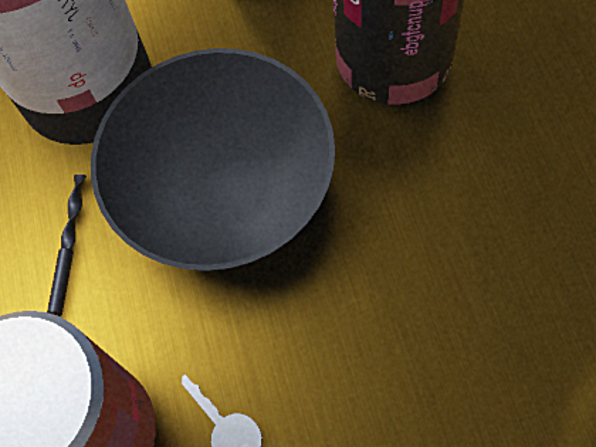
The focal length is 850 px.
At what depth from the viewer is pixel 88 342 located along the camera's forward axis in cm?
36.4

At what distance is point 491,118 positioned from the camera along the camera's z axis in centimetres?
50.9

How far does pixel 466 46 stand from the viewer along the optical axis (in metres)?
0.53

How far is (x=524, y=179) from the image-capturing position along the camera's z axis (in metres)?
0.49

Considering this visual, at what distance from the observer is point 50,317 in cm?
36.8

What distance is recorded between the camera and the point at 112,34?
45.7 cm

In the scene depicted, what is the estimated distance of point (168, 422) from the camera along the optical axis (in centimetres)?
45.6

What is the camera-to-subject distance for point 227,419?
45.1cm

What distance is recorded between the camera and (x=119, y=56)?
47.4 centimetres
